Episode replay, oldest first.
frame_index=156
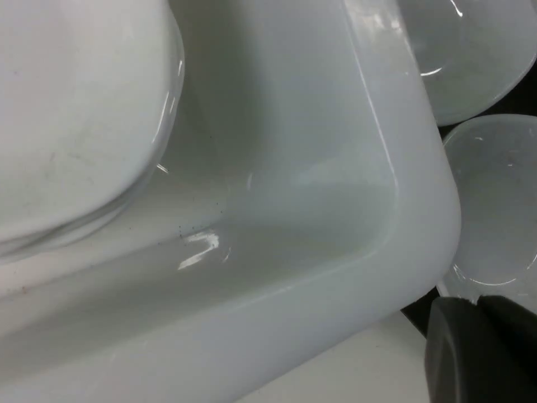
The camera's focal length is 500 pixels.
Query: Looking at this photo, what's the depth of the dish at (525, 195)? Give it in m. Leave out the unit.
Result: 0.312
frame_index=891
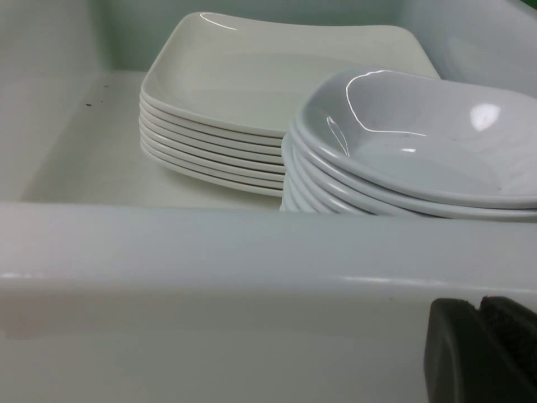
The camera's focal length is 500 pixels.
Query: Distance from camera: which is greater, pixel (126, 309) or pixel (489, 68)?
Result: pixel (489, 68)
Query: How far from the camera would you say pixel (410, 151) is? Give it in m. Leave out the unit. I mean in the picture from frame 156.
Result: 0.143
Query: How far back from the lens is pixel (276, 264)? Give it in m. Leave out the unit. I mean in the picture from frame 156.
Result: 0.161
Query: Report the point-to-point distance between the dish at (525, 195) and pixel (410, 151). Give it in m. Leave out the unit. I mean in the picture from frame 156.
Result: 0.207
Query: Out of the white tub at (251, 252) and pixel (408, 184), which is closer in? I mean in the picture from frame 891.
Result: white tub at (251, 252)
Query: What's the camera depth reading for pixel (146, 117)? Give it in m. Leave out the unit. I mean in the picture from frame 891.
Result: 0.361
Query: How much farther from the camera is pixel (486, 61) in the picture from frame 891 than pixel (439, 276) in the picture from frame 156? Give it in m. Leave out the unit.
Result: 0.231
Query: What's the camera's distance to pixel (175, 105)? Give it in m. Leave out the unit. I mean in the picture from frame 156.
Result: 0.159
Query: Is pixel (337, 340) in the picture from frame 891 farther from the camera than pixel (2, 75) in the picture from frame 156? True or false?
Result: False
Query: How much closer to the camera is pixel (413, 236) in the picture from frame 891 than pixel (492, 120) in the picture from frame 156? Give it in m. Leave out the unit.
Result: 0.158
